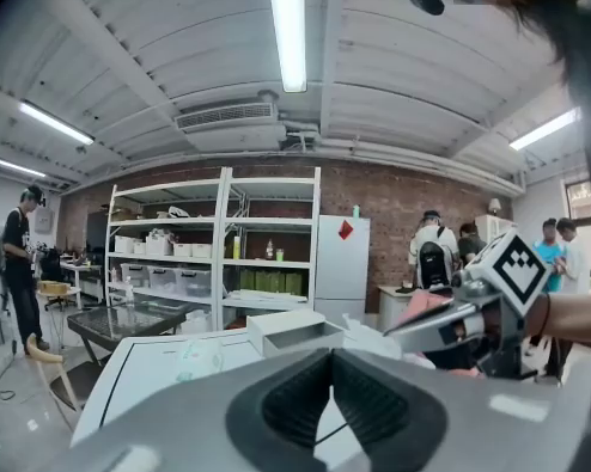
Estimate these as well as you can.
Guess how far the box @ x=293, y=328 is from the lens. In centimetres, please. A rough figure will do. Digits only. 53
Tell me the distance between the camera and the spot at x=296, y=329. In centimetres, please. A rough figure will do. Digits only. 56
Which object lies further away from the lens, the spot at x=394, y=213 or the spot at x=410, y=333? spot at x=394, y=213
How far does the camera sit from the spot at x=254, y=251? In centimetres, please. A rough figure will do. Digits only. 249
